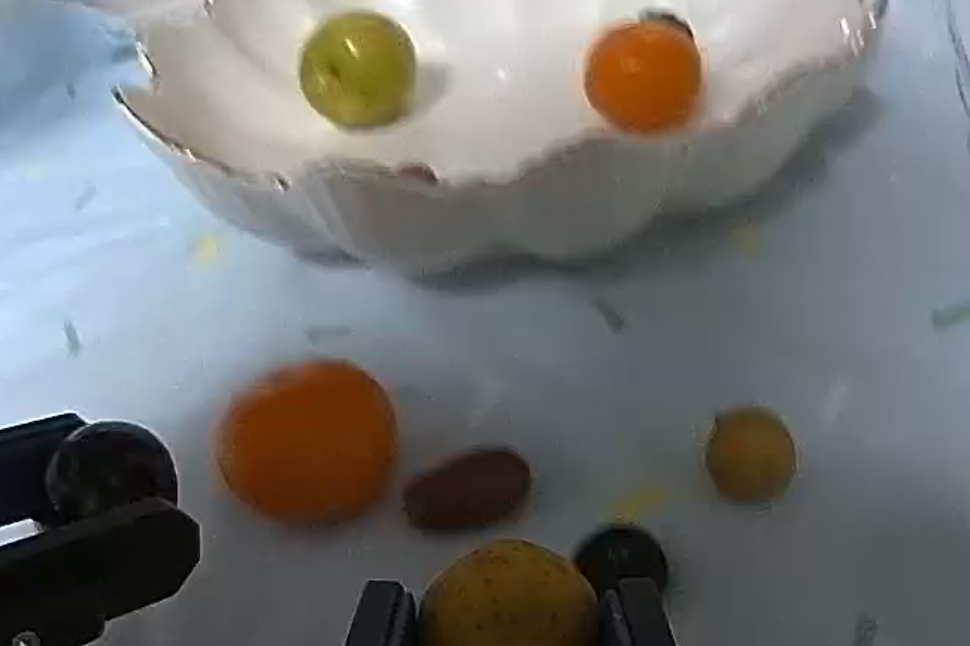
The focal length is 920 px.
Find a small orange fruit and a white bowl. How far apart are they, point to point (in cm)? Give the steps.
Small orange fruit: pixel (308, 439), depth ≈ 21.6 cm
White bowl: pixel (763, 35), depth ≈ 34.0 cm
Difference across the image ≈ 21.0 cm
Depth difference = 34.0 - 21.6 = 12.4 cm
Distance = sqrt(difference across the image^2 + depth difference^2) = sqrt(21.0^2 + 12.4^2) = 24.4 cm
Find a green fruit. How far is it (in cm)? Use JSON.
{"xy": [357, 69], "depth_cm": 34.4}
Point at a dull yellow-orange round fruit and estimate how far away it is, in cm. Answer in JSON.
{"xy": [506, 613], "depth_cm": 11.5}
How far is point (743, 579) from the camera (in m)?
0.200
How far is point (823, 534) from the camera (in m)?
0.204
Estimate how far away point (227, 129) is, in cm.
34.7
